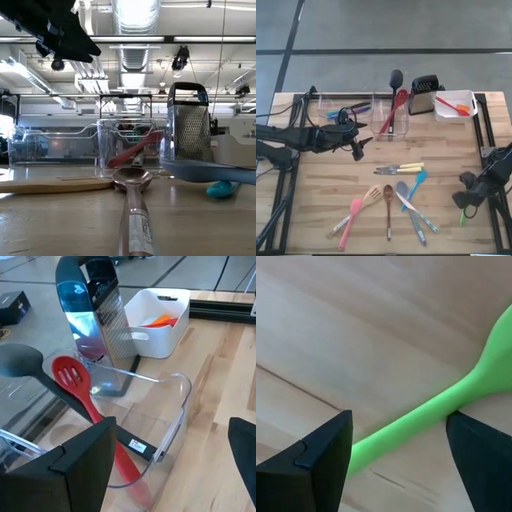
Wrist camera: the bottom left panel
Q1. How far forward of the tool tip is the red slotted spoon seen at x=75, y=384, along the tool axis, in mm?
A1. 257 mm.

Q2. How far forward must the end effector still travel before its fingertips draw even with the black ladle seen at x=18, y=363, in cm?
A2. 26.1 cm.

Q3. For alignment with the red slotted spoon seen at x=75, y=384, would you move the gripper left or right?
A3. Left.

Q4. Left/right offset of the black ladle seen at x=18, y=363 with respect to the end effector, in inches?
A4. Left: 8.9 in.

